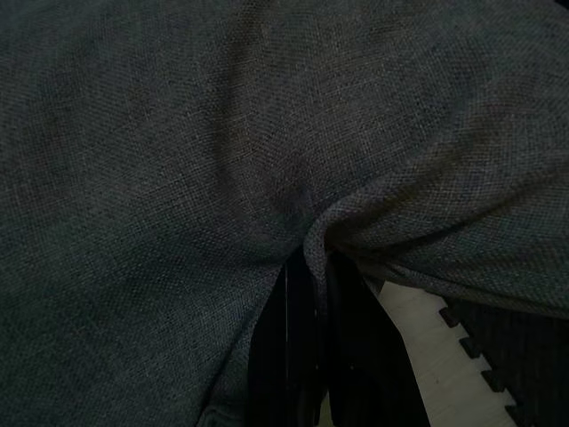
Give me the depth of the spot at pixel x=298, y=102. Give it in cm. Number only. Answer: 8.7
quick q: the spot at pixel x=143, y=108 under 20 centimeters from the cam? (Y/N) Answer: Y
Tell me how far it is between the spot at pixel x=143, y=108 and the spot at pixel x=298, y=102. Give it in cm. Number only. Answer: 3.8
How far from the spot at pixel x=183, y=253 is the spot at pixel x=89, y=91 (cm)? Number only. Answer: 4.8
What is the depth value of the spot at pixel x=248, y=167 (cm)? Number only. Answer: 8.9
